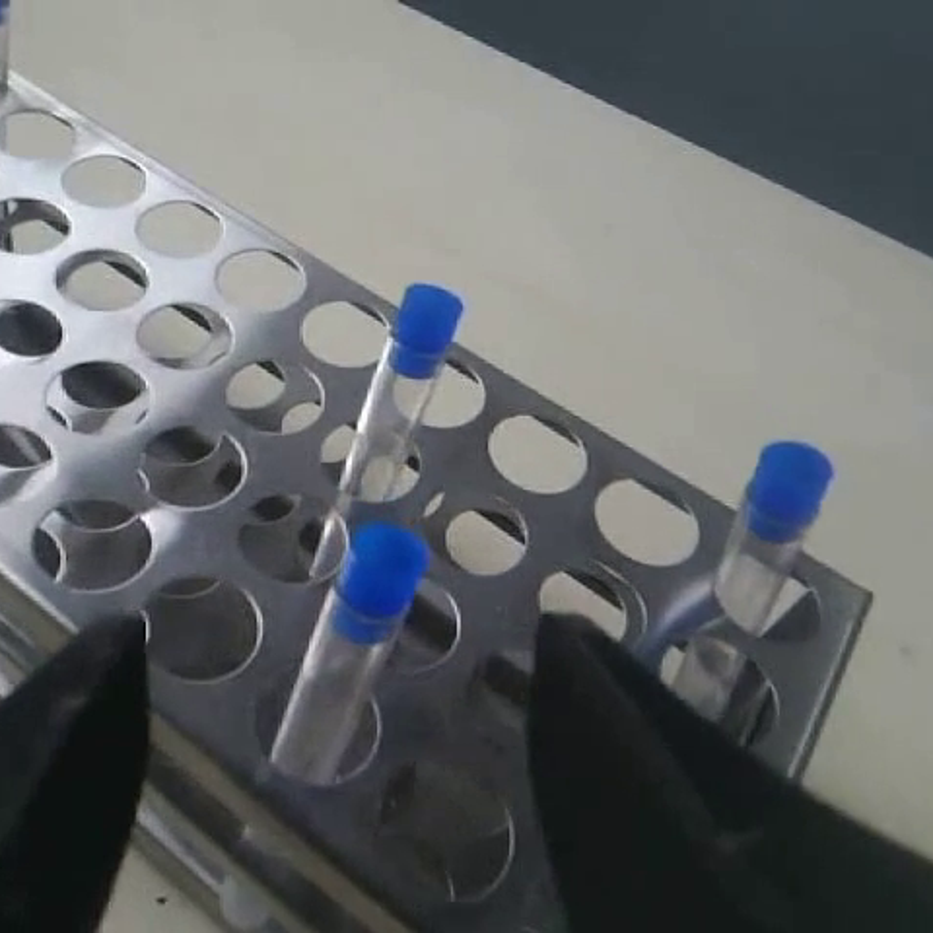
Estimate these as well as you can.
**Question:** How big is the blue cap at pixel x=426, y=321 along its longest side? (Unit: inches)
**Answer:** Approximately 0.7 in.

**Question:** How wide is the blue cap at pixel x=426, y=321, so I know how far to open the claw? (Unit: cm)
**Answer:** Roughly 1.1 cm.

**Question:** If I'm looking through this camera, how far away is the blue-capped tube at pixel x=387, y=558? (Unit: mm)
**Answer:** 141 mm or so.

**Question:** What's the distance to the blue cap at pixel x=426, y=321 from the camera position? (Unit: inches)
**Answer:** 7.1 in.

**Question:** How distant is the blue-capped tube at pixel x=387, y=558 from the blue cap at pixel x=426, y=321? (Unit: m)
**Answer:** Looks like 0.056 m.

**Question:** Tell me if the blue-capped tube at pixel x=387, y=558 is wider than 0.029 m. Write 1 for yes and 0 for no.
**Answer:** 0

